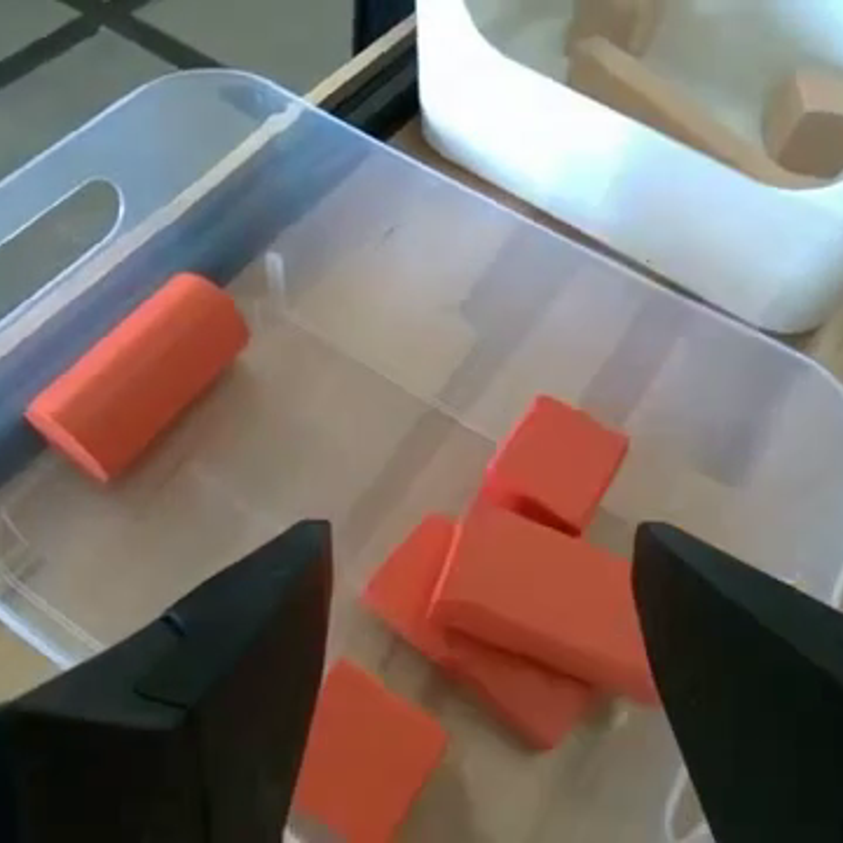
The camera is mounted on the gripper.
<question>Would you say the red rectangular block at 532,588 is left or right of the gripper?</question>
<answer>right</answer>
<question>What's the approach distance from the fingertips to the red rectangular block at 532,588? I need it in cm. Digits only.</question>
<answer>6.7</answer>
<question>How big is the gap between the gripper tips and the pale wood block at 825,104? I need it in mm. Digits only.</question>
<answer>277</answer>
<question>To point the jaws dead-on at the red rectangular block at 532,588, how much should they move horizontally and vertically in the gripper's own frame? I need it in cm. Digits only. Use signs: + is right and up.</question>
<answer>1.6, -4.6</answer>
